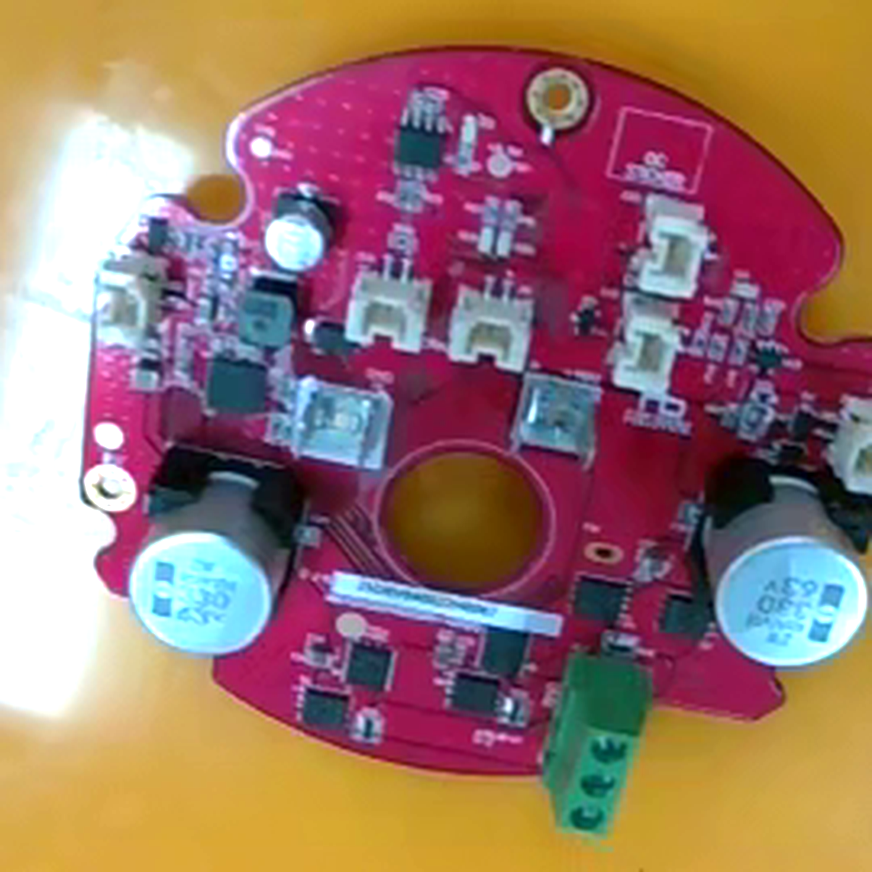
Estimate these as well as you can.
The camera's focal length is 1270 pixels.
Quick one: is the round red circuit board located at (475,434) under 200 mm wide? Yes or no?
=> yes
